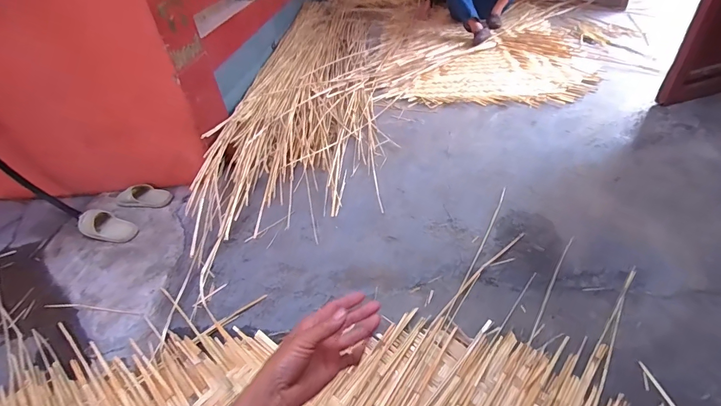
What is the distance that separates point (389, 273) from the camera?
1140 mm

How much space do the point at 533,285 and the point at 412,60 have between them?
1612 mm

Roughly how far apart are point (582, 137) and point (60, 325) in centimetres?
199.9

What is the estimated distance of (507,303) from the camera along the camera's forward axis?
1051 mm

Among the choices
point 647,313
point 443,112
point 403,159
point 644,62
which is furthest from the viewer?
point 644,62

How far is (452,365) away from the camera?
0.918 m

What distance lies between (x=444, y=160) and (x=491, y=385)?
854mm

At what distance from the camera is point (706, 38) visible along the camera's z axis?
1.527 m

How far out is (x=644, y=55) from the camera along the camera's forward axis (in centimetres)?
212.3

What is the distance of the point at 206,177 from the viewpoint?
130.9 centimetres

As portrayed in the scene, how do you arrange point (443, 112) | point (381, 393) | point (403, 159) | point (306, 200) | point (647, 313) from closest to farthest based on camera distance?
point (381, 393) < point (647, 313) < point (306, 200) < point (403, 159) < point (443, 112)

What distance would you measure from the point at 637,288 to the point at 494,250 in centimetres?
41.7

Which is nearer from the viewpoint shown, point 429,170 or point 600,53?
point 429,170

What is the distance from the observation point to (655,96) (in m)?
1.662

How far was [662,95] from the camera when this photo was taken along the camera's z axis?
5.300ft

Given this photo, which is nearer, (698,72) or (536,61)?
(698,72)

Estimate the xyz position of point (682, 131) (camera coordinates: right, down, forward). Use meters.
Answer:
(1.329, -0.294, 1.494)

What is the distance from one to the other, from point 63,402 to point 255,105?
1.286m

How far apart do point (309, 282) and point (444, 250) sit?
44.9cm

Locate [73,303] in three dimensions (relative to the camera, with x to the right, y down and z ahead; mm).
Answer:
(-940, 328, 1188)

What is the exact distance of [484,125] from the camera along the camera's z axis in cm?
162.4

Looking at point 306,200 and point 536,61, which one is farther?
point 536,61

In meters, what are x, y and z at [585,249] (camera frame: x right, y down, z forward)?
(0.702, 0.146, 1.130)
